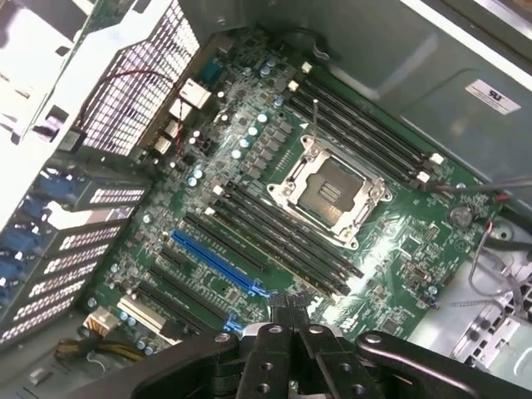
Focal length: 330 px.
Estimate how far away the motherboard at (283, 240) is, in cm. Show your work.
Real span: about 29.6 cm
Endpoints: (158, 161), (417, 324)
Span in pixels = sqrt((417 - 158)^2 + (324 - 161)^2) = 306 px
Distance from the camera = focal length * real span / span in pixels = 330 * 29.6 / 306 = 31.9 cm
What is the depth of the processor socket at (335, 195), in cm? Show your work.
Real span: about 8.3 cm
Endpoints: (294, 167), (367, 218)
Span in pixels = sqrt((367 - 294)^2 + (218 - 167)^2) = 89 px
Distance from the camera = focal length * real span / span in pixels = 330 * 8.3 / 89 = 30.8 cm
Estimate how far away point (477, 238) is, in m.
0.311
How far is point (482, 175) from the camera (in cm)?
30.3
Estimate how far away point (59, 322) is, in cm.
29.7
